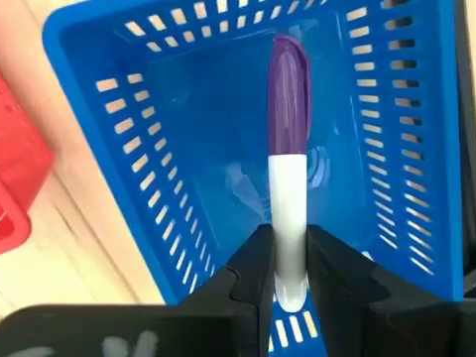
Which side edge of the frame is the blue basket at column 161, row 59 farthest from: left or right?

right

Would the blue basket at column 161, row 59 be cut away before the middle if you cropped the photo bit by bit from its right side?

no

